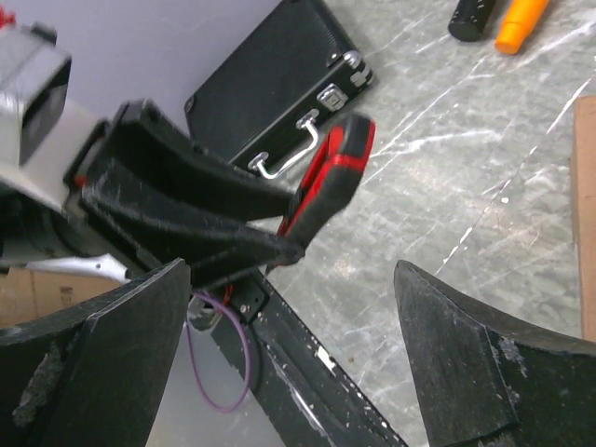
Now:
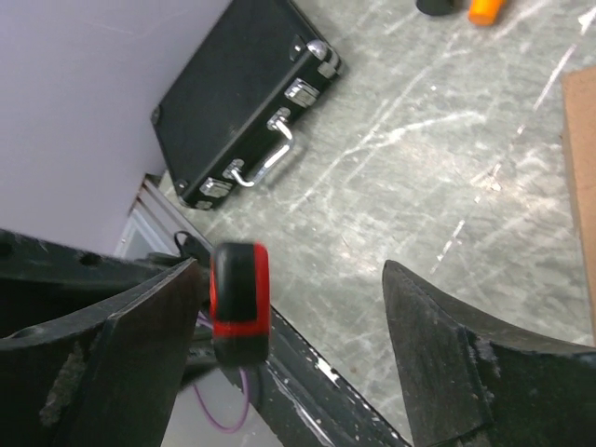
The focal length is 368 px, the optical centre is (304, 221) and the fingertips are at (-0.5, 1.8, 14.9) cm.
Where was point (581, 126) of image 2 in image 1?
[588, 143]
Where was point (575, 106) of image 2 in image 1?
[584, 126]
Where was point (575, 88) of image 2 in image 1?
[585, 110]
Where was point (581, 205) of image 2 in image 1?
[581, 212]
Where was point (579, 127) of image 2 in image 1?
[586, 144]
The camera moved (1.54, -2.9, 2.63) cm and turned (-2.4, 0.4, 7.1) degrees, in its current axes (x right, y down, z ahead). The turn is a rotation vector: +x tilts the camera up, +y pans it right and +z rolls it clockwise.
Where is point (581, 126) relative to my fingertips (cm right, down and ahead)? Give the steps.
In image 1: (588, 143)
Lens distortion: small
With the camera's turn undone = (588, 143) rotated by (2.4, -0.4, -7.1) degrees = (574, 92)
Parallax in y = 92 − 126 = -34 px
Pixels from centre = 92 − 221 = -129 px
Depth = (focal length × move down − pixels from centre × move ahead) / parallax = (368 × (-2.9) − (-129) × 2.63) / (-34) = (-1067.2 − (-339.27)) / (-34) = -727.93 / (-34) = 21.4 cm
Right of the camera ≈ 16.3 cm
Down from the camera ≈ -5.6 cm
From the fingertips = (right, down, depth) − fingertips = (16.3, -5.6, 21.4) − (-0.5, 1.8, 14.9) = (16.8, -7.4, 6.5) cm
Between the fingers? no
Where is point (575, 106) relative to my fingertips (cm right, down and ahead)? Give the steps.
In image 1: (584, 126)
Lens distortion: small
With the camera's turn undone = (584, 126) rotated by (2.4, -0.4, -7.1) degrees = (569, 76)
Parallax in y = 76 − 106 = -30 px
Pixels from centre = 76 − 221 = -145 px
Depth = (focal length × move down − pixels from centre × move ahead) / parallax = (368 × (-2.9) − (-145) × 2.63) / (-30) = (-1067.2 − (-381.35)) / (-30) = -685.85 / (-30) = 22.9 cm
Right of the camera ≈ 17.1 cm
Down from the camera ≈ -7.3 cm
From the fingertips = (right, down, depth) − fingertips = (17.1, -7.3, 22.9) − (-0.5, 1.8, 14.9) = (17.6, -9.1, 8.0) cm
Between the fingers? no
